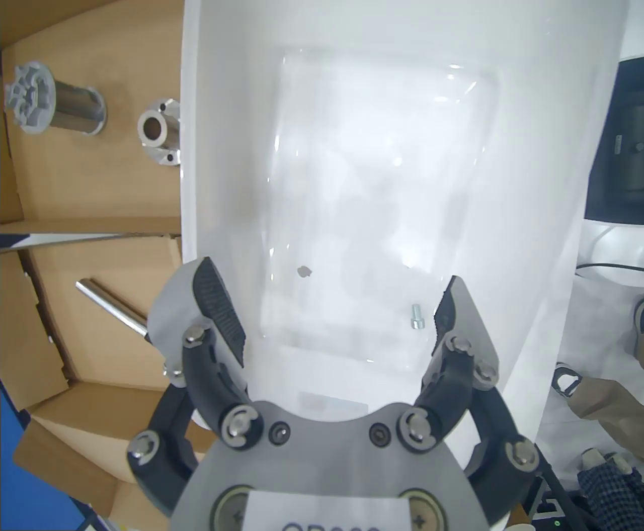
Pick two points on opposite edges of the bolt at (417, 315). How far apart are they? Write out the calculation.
True span ≈ 2.6 cm
Endpoints: (417, 303), (417, 329)
Span in the image = 329 - 303 = 26 px
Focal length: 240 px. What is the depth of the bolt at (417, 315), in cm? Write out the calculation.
Depth = focal length × true span / span in the image = 240 × 2.6 / 26 = 24.0 cm
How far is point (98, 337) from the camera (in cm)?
28.9
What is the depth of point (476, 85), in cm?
16.7
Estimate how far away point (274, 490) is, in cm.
5.0
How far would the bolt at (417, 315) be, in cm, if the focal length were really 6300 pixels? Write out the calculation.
Depth = focal length × true span / span in the image = 6300 × 2.6 / 26 = 630.0 cm
